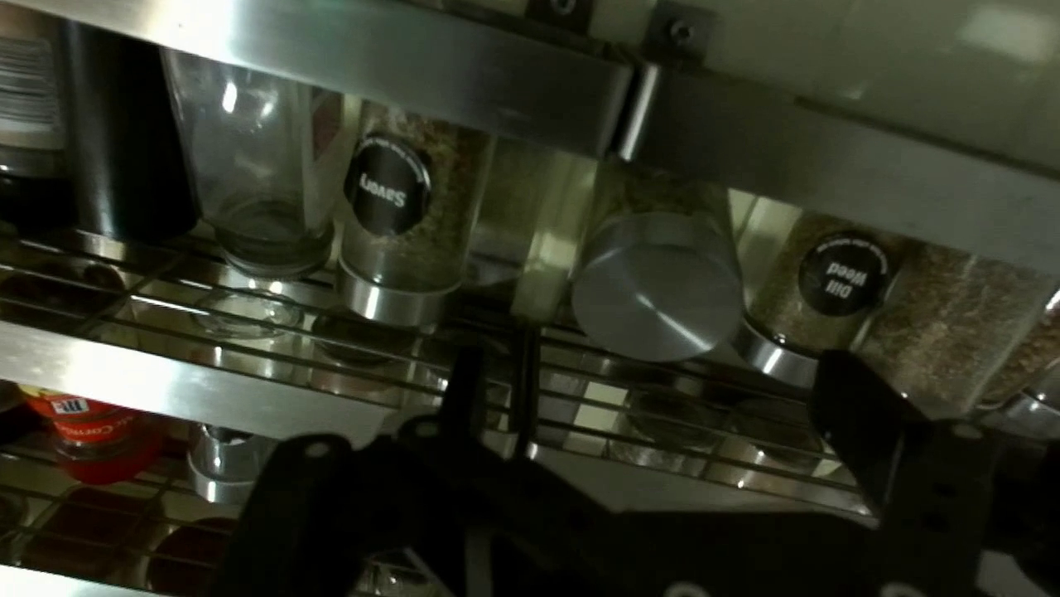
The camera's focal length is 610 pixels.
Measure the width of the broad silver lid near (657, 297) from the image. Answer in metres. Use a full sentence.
In reality, the broad silver lid near (657, 297) is 0.041 metres wide.

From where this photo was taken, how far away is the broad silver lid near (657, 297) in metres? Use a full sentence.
Looking through the camera, the broad silver lid near (657, 297) is about 0.153 metres away.

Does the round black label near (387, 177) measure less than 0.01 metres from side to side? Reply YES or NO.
NO.

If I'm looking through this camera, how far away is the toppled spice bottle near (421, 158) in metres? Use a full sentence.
Along the camera's viewing axis, the toppled spice bottle near (421, 158) is 0.174 metres out.

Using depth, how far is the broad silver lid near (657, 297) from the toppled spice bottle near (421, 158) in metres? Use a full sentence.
The direct distance between the broad silver lid near (657, 297) and the toppled spice bottle near (421, 158) works out to 0.078 metres.

